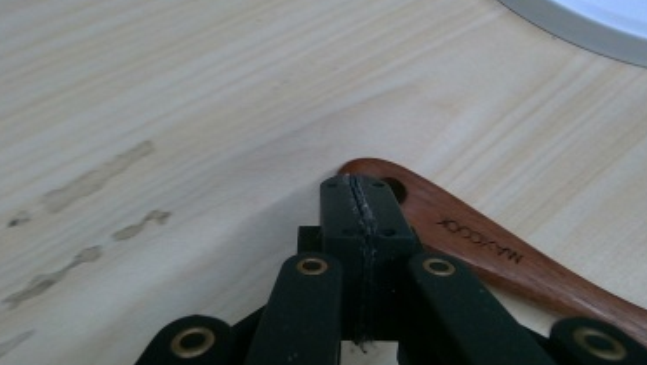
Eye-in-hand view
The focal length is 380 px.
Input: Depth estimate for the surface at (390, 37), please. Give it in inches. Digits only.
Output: 6.2
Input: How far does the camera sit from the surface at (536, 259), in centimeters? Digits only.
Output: 10.8
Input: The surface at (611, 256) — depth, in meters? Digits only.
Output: 0.123
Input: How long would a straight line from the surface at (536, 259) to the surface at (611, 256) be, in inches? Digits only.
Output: 1.4
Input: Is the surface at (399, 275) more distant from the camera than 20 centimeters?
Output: No.
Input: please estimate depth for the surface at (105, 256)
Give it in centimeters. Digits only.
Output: 11.5
